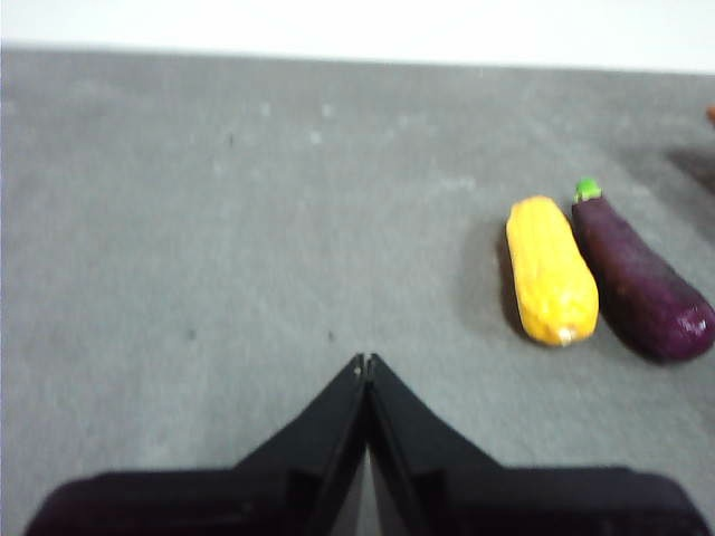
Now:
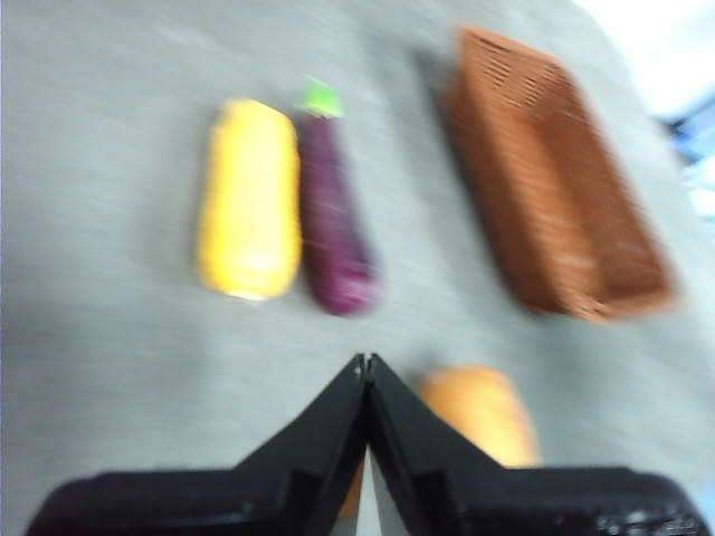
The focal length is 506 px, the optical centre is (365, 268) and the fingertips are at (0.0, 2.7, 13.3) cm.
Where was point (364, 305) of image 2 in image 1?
[699, 338]
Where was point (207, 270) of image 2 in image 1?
[525, 320]
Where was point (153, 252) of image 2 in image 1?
[474, 319]
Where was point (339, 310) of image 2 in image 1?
[668, 356]
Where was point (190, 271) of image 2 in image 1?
[509, 332]
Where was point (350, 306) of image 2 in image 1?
[682, 342]
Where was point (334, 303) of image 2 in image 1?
[663, 340]
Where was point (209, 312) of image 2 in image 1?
[535, 363]
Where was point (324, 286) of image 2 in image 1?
[645, 327]
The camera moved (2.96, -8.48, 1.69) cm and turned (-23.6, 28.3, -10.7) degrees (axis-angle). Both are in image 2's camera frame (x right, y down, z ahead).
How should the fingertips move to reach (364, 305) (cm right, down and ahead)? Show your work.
In image 1: (699, 338)
Lens distortion: small
With the camera's turn undone = (699, 338) rotated by (23.6, -28.3, 10.7) degrees = (414, 159)
Shift in y = 159 - 305 = -146 px
Pixels from centre = 159 - 268 = -109 px
Depth = (focal length * move down - pixels from centre * move ahead) / shift = (506 * (-8.48) - (-109) * 1.69) / (-146) = (-4290.88 - (-184.21)) / (-146) = -4106.67 / (-146) = 28.1 cm
Right of the camera = (x - centre x) * depth / focal length = (364 - 365) * 28.1 / 506 = -0.1 cm
Down from the camera = (y - centre y) * depth / focal length = (305 - 268) * 28.1 / 506 = 2.1 cm
Offset = (right, down, depth) - fingertips = (-0.1, 2.1, 28.1) - (0.0, 2.7, 13.3) = (-0.1, -0.6, 14.8) cm
Would closing now pinch that exact spot? no
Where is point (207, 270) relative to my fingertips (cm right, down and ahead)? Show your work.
In image 1: (525, 320)
Lens distortion: small
With the camera's turn undone = (525, 320) rotated by (23.6, -28.3, 10.7) degrees = (276, 110)
Shift in y = 110 - 270 = -160 px
Pixels from centre = 110 - 268 = -158 px
Depth = (focal length * move down - pixels from centre * move ahead) / shift = (506 * (-8.48) - (-158) * 1.69) / (-160) = (-4290.88 - (-267.02)) / (-160) = -4023.86 / (-160) = 25.1 cm
Right of the camera = (x - centre x) * depth / focal length = (207 - 365) * 25.1 / 506 = -7.8 cm
Down from the camera = (y - centre y) * depth / focal length = (270 - 268) * 25.1 / 506 = 0.1 cm
Offset = (right, down, depth) - fingertips = (-7.8, 0.1, 25.1) - (0.0, 2.7, 13.3) = (-7.8, -2.6, 11.8) cm
Would closing now pinch that exact spot? no
